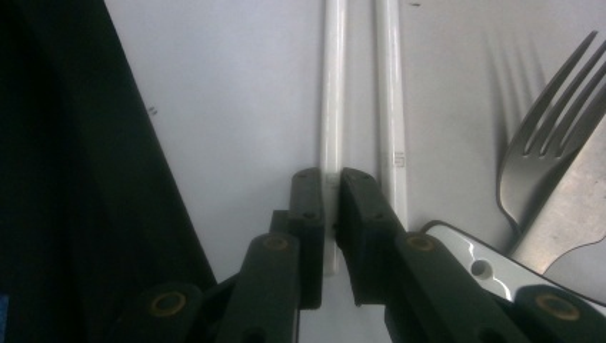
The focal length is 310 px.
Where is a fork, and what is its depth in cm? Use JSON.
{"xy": [552, 135], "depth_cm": 10.8}
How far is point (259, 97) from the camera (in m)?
0.107
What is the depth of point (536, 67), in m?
0.109
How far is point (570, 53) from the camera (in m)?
0.109
